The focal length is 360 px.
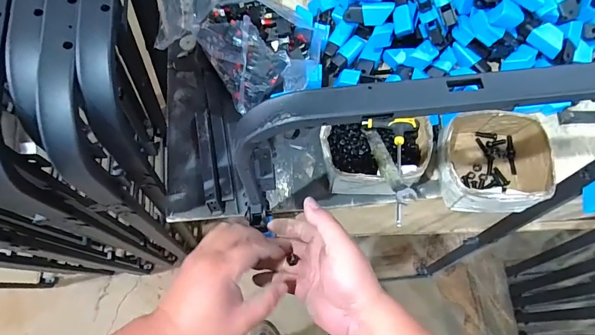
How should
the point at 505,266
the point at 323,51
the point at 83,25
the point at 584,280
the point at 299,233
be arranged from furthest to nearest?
the point at 505,266 > the point at 584,280 > the point at 323,51 > the point at 299,233 > the point at 83,25

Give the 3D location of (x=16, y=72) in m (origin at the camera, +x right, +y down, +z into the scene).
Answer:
(-0.252, -0.085, 0.327)

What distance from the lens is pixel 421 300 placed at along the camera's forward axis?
1.201 metres

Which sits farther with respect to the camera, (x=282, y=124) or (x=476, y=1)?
(x=476, y=1)

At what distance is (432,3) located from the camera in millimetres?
630

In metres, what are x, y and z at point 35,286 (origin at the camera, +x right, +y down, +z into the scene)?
(-0.854, 0.389, 1.190)

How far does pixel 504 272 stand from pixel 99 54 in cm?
137.8

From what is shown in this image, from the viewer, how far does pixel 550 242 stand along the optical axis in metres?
1.329

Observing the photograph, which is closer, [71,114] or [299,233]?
[71,114]

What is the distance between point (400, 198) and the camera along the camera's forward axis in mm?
481

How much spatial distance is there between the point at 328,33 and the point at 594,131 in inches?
19.53

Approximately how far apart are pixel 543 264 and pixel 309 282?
1.022 m

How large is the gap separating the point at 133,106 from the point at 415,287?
105.9cm

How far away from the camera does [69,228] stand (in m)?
0.758

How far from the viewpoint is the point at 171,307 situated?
34.9 centimetres

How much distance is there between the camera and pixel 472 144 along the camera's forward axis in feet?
2.043

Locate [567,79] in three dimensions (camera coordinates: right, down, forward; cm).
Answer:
(23.0, -7.5, 31.1)

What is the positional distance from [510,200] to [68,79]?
55.3cm

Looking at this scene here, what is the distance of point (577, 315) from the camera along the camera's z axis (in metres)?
1.031

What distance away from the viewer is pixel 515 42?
63.7 cm

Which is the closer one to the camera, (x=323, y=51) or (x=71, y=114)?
(x=71, y=114)

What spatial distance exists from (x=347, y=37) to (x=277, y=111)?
41.9 centimetres

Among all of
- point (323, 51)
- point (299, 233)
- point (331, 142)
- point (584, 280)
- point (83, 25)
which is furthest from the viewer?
point (584, 280)
